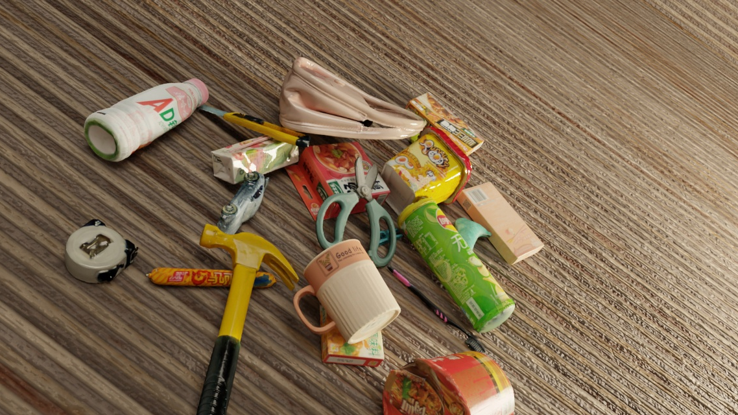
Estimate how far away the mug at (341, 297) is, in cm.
74.2
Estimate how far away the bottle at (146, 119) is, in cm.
84.0
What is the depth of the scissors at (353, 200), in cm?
88.7
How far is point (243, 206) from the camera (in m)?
0.791
